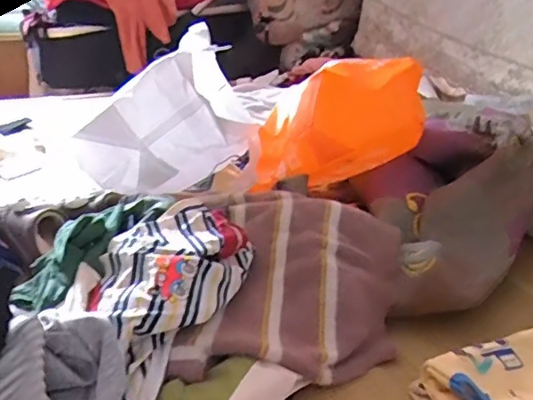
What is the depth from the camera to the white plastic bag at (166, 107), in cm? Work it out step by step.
Edges: (217, 48), (89, 176)
Actual size across the view ≈ 29.3 cm
Size in the image = sqrt((217 - 89)^2 + (176 - 48)^2) = 181 px
Focal length ≈ 560 px
Depth = focal length * actual size / size in the image = 560 * 29.3 / 181 = 90.7 cm
